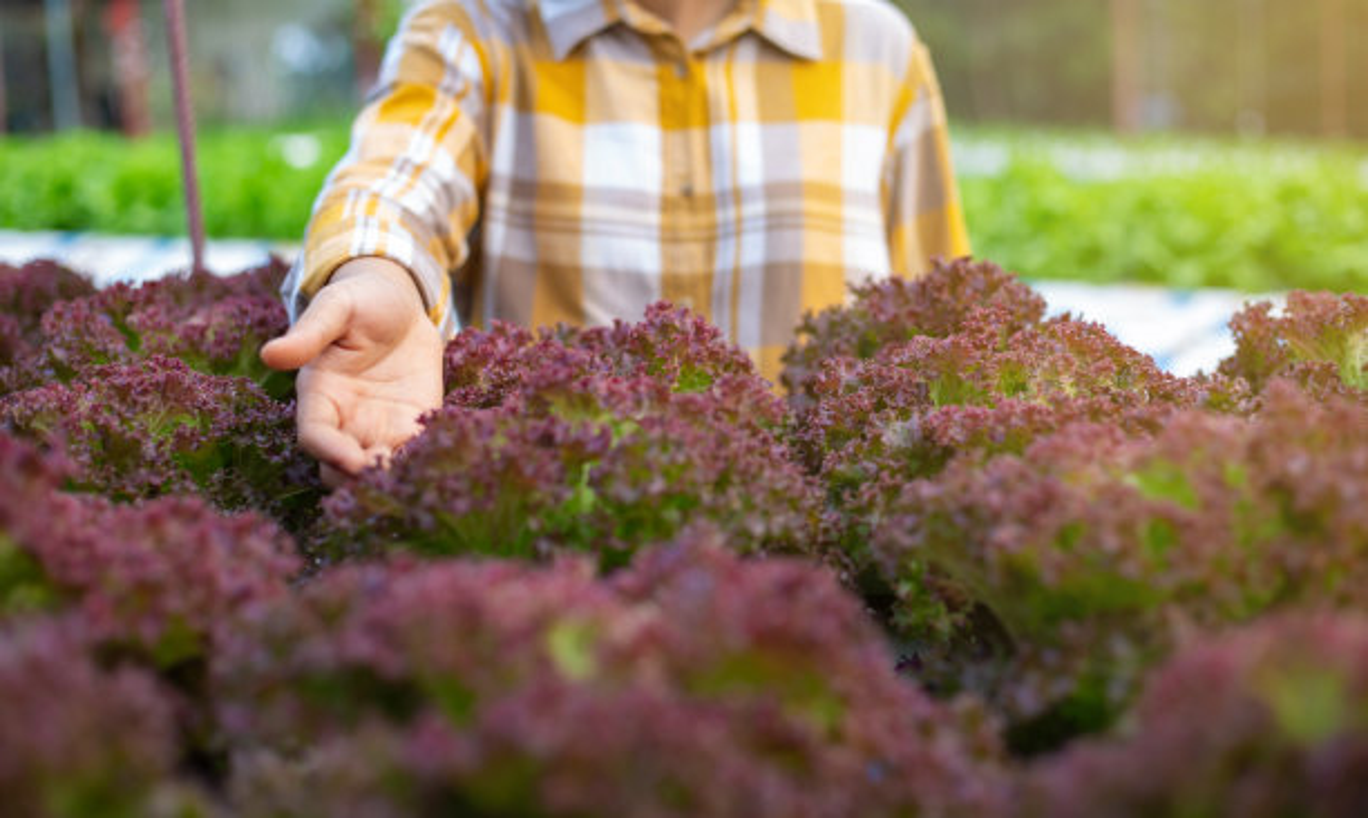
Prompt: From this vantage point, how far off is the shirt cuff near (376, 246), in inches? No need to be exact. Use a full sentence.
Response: The shirt cuff near (376, 246) appears at a camera distance of 50 inches.

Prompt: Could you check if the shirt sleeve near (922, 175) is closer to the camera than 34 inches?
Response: no

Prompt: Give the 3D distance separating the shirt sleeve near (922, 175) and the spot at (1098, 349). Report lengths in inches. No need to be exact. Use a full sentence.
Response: Measured point to point, the shirt sleeve near (922, 175) and the spot at (1098, 349) are 24 inches apart.

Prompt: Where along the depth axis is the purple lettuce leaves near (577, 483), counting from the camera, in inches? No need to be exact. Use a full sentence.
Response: Relative to the camera, the purple lettuce leaves near (577, 483) sits at a depth of 40 inches.

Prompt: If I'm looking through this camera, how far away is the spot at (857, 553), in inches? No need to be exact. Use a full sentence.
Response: From where the picture was taken, the spot at (857, 553) is about 43 inches away.

